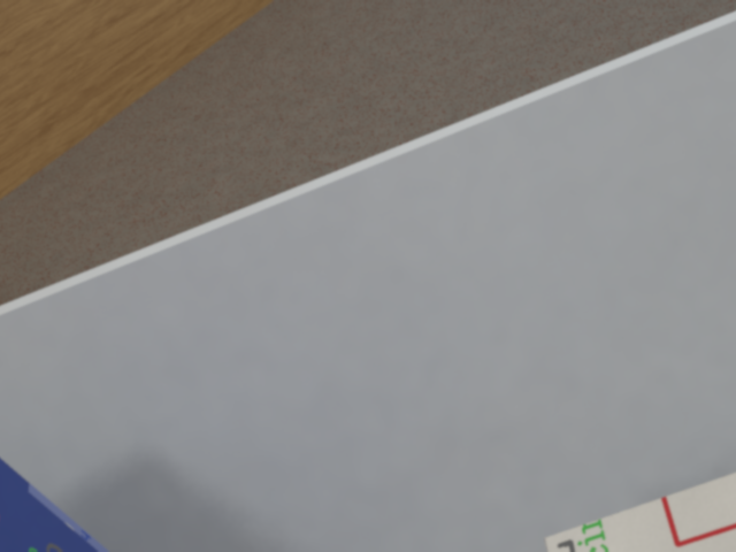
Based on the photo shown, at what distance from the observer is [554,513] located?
44.6 cm

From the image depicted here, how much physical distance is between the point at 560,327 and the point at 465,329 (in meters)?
0.037

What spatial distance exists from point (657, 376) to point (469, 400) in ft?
0.251

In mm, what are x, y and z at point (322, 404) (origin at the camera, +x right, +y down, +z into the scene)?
(-17, 48, 394)

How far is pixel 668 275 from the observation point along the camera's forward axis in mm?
395

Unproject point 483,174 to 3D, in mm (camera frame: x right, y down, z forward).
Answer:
(39, -34, 359)

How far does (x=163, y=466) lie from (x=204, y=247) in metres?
0.093

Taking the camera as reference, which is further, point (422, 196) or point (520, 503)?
point (520, 503)

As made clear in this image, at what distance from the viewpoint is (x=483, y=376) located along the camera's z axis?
402mm

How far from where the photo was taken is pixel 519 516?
17.43 inches

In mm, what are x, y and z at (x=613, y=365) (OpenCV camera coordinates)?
(95, 35, 412)

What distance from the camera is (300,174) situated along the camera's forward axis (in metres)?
2.760

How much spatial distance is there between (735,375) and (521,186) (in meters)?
0.134

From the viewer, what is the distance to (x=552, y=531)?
45.1 cm

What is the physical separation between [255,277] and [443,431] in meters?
0.103

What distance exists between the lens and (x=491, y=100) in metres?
2.744

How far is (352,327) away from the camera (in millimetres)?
379

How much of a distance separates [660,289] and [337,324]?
0.123m

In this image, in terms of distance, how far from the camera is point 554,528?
0.450 metres

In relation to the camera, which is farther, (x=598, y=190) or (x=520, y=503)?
(x=520, y=503)
